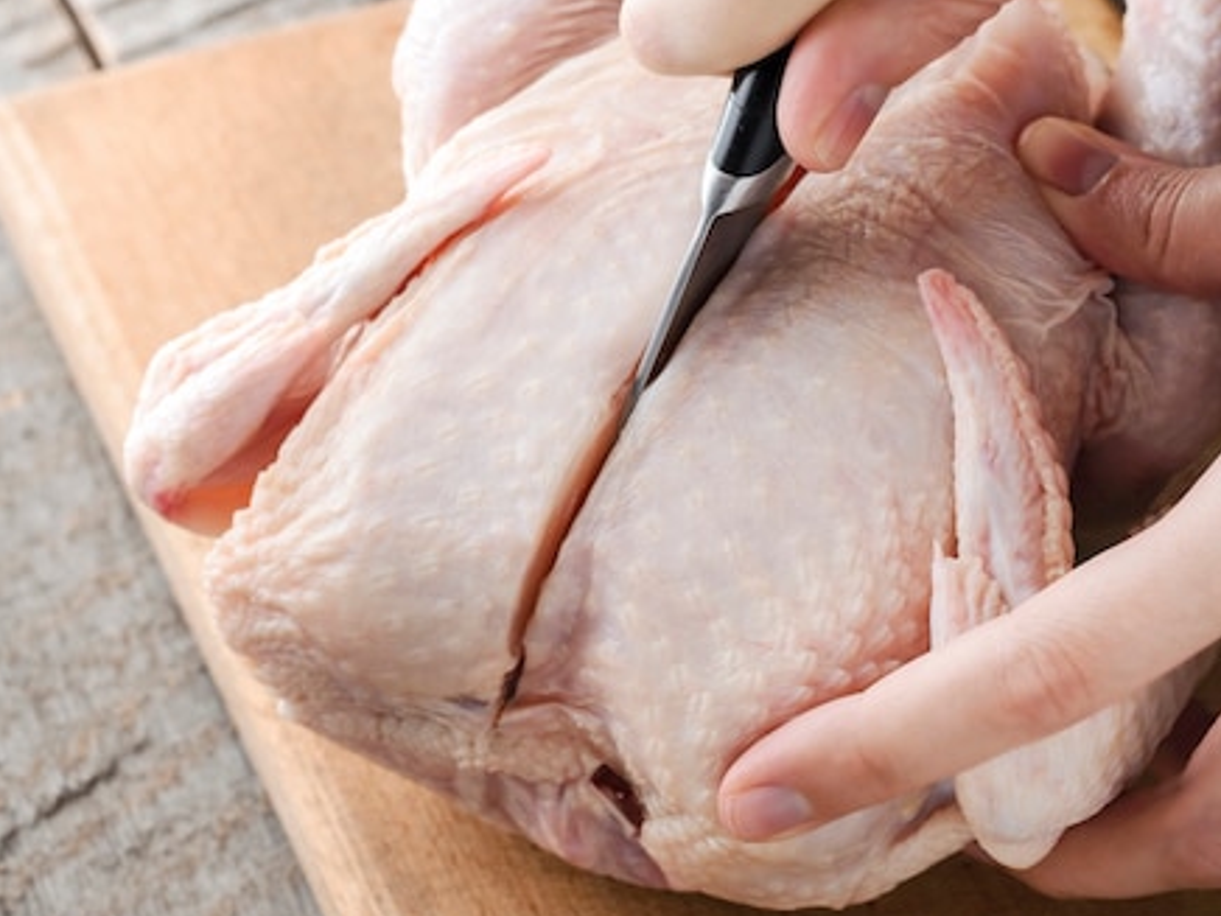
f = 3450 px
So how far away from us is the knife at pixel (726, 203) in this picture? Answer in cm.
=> 47.5 cm
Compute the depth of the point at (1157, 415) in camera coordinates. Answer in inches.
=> 20.5 in
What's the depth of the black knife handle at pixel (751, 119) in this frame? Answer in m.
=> 0.458 m
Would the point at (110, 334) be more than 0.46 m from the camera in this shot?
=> Yes
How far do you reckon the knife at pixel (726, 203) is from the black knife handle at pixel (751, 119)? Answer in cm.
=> 2.0 cm
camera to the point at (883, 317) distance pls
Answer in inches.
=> 19.3 in
